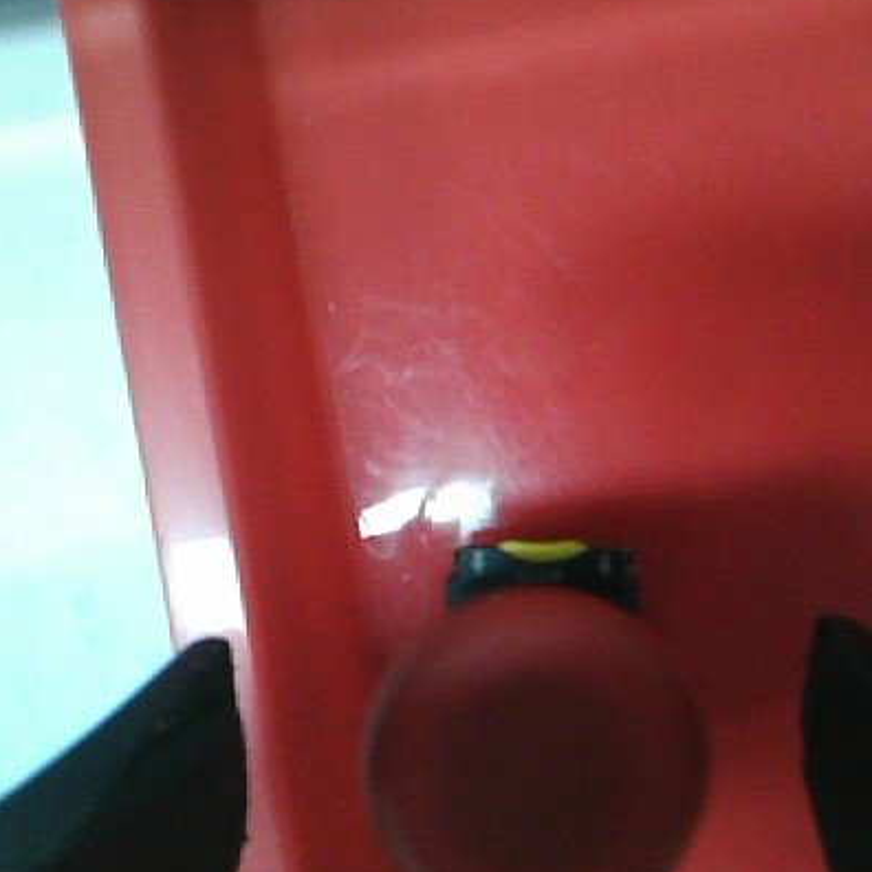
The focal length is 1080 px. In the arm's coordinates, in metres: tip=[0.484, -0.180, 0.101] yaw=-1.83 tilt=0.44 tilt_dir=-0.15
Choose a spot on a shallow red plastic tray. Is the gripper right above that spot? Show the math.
Shallow red plastic tray: at (769, 254)
Spot straight below the gripper: (544, 712)
Error right in the picture ≈ 0.038 m
Error up in the picture ≈ 0.066 m
Picture right, in the arm's axes = (cos(yaw), sin(yaw)) = (cos(-1.83), sin(-1.83)) = (-0.256, -0.967)
Picture up, in the arm's axes = (-sin(yaw), cos(yaw)) = (0.967, -0.256)
Move = error right · picture right + error up · picture up = 0.038 · (-0.256, -0.967) + 0.066 · (0.967, -0.256) = (0.054, -0.054) m
Goal = tip + move = (0.484, -0.180) + (0.054, -0.054) = (0.538, -0.234) m
Length of the move = √(0.054² + (-0.054)²) = 0.076 m
Lined up (within 0.02 m)? 0.076 ≥ 0.02, so no
